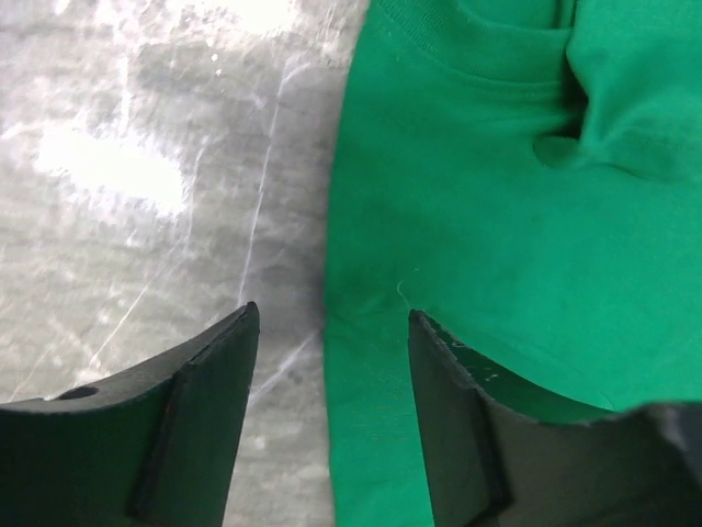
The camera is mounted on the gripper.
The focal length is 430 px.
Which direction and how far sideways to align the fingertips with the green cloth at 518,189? The horizontal offset in the image from the tool tip to the green cloth at 518,189 is 7.3 centimetres right.
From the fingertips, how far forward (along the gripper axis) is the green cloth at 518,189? Along the gripper's pointing direction, the green cloth at 518,189 lies ahead of the fingertips by 5.3 centimetres.
